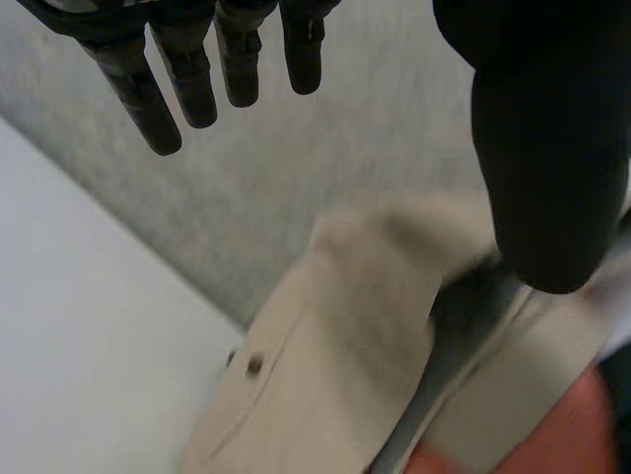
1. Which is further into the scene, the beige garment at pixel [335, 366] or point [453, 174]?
point [453, 174]
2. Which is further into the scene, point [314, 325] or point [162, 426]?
Point [162, 426] is deeper.
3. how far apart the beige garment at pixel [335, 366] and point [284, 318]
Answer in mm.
Straight line: 72 millimetres.
